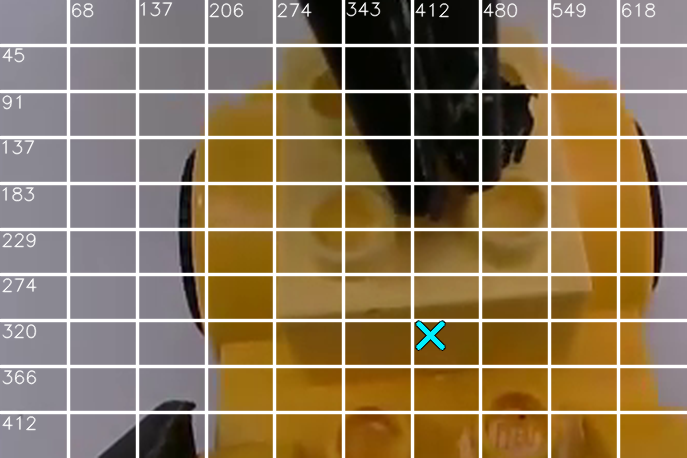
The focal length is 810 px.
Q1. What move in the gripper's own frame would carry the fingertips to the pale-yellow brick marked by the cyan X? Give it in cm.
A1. left 0.4, up 1.8, back 0.1

